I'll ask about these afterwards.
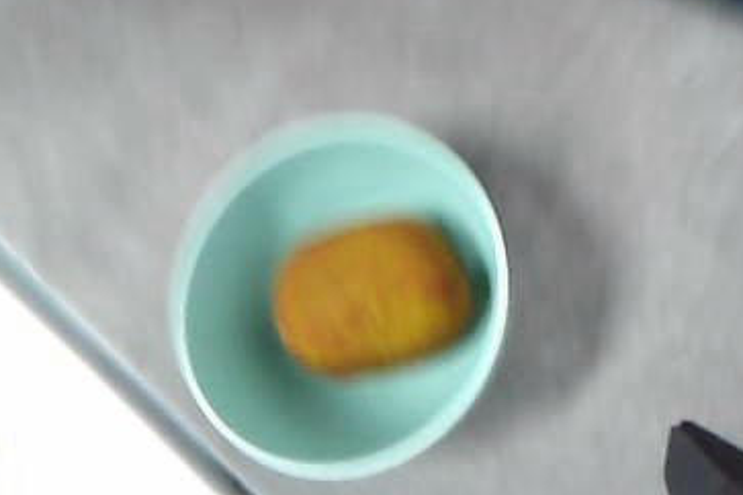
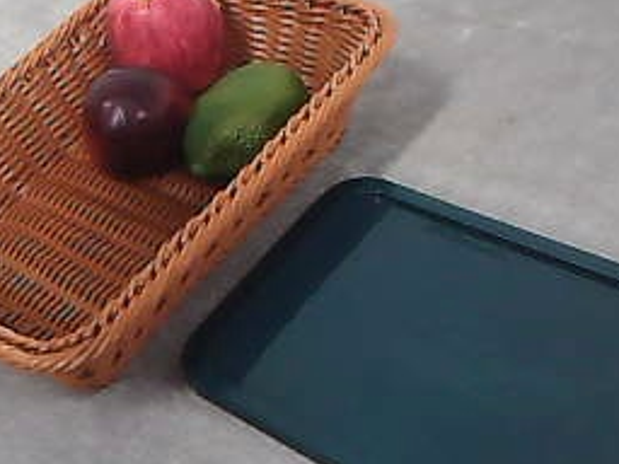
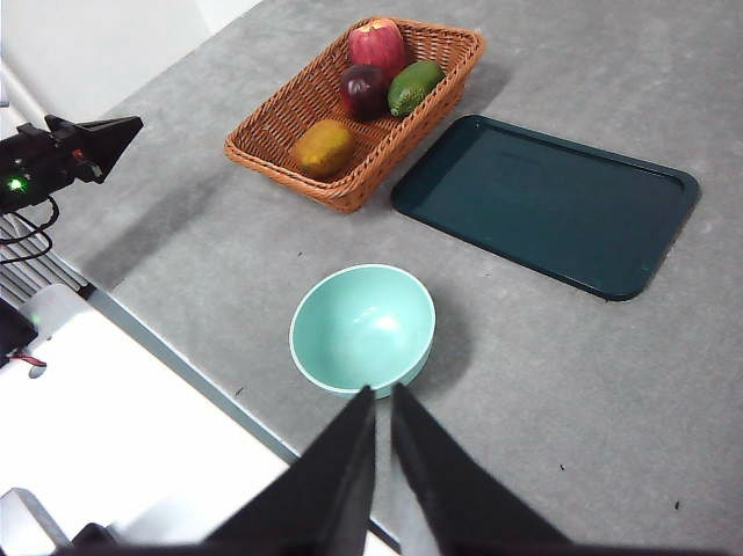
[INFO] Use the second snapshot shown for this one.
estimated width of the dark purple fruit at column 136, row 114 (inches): 2
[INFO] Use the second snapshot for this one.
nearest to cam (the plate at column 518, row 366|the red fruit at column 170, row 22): plate
